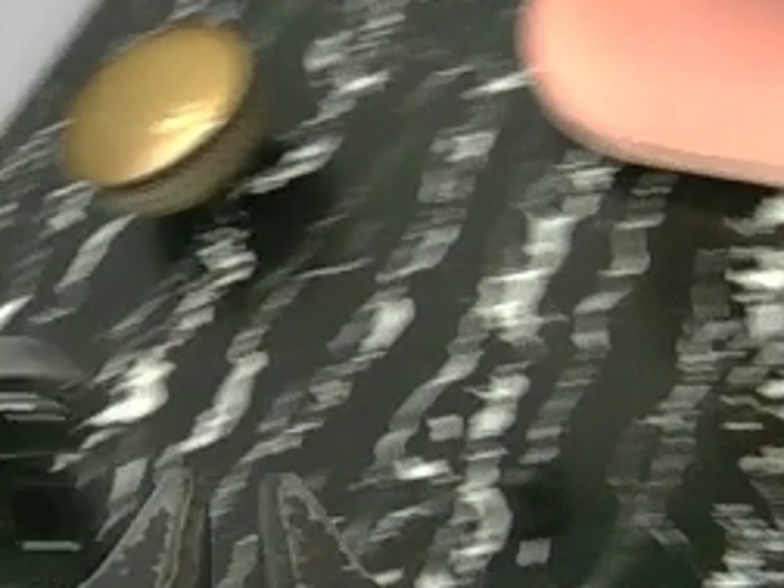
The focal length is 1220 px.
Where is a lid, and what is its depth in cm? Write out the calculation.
Position in the image: (169, 94)
Endpoints: (73, 176), (234, 35)
Size in the image = √((234 - 73)² + (176 - 35)²) = 214 px
Actual size ≈ 10.9 cm
Depth = focal length × actual size / size in the image = 1220 × 10.9 / 214 = 62.1 cm
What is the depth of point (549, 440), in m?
0.475
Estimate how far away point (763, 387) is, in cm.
44.4
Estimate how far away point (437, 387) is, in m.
0.513
